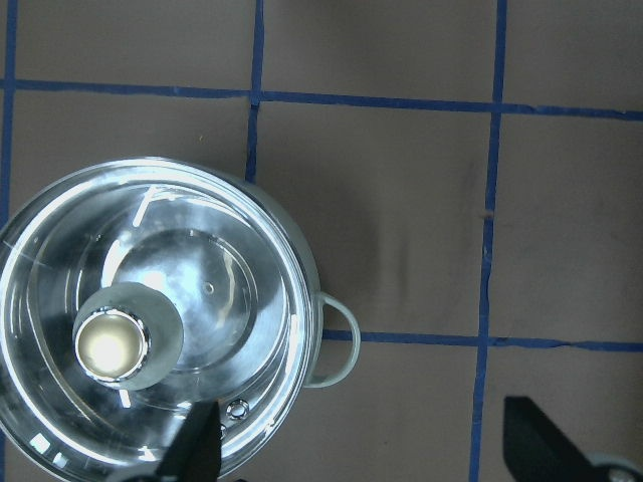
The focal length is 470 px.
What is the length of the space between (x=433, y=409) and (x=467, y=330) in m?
0.088

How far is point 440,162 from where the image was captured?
0.467 meters

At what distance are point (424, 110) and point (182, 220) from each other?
256mm

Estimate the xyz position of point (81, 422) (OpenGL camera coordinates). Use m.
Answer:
(-0.188, -0.141, -0.363)

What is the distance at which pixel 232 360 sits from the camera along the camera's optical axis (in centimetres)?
42.6

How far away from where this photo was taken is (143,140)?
1.514 ft

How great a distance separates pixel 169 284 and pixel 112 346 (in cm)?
16.0

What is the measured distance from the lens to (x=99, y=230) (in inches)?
15.91

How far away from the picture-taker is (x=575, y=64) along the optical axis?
46.5cm

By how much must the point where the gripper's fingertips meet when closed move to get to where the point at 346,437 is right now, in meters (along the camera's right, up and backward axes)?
(0.011, -0.143, -0.317)

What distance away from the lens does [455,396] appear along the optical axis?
477 mm

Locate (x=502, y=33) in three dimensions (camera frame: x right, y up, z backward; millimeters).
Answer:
(178, 206, -463)

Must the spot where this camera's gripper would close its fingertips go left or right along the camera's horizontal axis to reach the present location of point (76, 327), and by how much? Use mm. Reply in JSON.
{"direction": "left", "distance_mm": 161}

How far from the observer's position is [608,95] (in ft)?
1.531

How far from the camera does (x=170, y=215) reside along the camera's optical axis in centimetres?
41.2

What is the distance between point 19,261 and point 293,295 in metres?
0.201

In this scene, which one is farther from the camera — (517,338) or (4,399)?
(517,338)

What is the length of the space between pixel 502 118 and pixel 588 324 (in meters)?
0.227

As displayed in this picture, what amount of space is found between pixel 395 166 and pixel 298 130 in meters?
0.102

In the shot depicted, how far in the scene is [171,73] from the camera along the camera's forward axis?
459mm

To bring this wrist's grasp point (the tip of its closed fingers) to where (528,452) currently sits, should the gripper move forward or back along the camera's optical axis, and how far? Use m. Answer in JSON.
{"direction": "back", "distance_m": 0.033}

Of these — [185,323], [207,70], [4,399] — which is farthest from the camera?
[207,70]

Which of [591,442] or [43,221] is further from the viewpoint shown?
[591,442]

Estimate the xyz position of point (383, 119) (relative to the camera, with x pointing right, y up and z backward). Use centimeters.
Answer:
(5.9, 12.0, -46.4)

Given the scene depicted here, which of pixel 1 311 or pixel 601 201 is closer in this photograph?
pixel 1 311

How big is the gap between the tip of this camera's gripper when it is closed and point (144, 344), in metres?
0.163

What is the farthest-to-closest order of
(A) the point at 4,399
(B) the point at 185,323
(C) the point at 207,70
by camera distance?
1. (C) the point at 207,70
2. (B) the point at 185,323
3. (A) the point at 4,399
